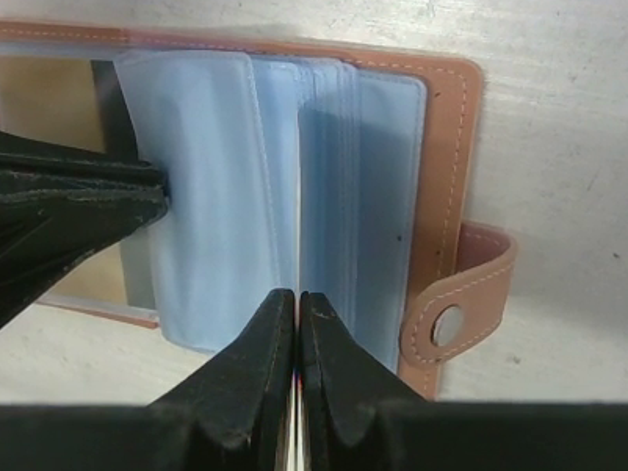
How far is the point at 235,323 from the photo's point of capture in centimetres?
19.7

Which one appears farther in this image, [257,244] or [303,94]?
[257,244]

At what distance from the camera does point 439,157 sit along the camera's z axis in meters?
0.152

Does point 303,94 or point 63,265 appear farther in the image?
point 63,265

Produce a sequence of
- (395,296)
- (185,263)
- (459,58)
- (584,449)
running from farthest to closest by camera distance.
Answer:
(185,263) > (395,296) > (459,58) > (584,449)

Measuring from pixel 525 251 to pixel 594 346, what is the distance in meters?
0.032

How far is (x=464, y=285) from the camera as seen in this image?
135 millimetres

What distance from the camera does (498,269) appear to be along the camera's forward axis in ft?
0.470

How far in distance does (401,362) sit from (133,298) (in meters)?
0.093

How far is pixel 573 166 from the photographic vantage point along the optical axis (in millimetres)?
144

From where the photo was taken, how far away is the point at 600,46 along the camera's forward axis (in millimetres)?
131

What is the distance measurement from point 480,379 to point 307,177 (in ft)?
0.254

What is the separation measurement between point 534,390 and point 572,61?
0.091 meters

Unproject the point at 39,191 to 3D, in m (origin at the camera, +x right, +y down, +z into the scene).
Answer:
(-0.068, -0.011, 0.152)

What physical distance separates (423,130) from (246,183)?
52 millimetres

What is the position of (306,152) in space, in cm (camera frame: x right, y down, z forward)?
(-0.2, -2.1, 16.0)

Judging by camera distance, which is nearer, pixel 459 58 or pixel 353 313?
pixel 459 58

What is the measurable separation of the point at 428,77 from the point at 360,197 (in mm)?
36

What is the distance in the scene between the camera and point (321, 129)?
6.20 inches

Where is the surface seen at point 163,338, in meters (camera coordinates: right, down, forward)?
(-0.054, 0.037, 0.222)

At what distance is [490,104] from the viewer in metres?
0.145

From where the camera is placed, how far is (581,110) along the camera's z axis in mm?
138

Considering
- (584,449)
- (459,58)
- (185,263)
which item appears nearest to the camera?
(584,449)
